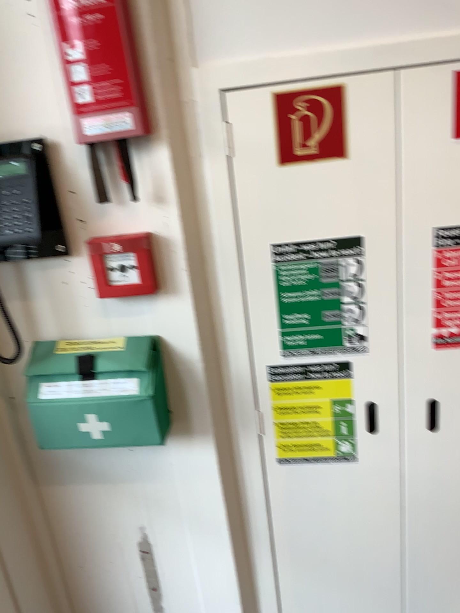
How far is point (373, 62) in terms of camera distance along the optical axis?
39.8 inches

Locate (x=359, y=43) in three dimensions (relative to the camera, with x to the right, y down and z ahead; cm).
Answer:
(26, -51, 101)

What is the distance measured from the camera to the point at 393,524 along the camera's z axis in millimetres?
1355

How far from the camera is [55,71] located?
103cm

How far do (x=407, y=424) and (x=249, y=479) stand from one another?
1.42 feet

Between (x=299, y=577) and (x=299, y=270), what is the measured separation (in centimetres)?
89

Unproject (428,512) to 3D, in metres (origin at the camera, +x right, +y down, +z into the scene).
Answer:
(0.52, 0.56, 1.33)

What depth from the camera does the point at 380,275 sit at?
1147 millimetres

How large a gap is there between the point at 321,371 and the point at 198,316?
326mm

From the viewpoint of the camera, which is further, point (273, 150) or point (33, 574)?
point (33, 574)

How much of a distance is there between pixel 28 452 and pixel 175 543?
0.47 meters

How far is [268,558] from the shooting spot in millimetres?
1430

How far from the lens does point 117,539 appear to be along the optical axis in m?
1.41

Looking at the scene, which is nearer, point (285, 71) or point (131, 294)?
point (285, 71)

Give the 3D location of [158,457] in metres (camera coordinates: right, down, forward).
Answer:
(-0.18, 0.41, 1.31)

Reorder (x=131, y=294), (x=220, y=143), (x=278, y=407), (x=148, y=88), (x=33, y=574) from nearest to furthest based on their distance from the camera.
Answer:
1. (x=148, y=88)
2. (x=220, y=143)
3. (x=131, y=294)
4. (x=278, y=407)
5. (x=33, y=574)

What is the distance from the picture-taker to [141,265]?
1.12m

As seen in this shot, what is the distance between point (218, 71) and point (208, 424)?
2.65 ft

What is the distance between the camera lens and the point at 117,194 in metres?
1.10

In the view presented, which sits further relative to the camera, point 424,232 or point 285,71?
point 424,232

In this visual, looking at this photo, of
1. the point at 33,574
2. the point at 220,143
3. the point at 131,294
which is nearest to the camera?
the point at 220,143

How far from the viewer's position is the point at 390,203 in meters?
1.10

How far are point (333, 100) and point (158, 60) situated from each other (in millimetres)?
362
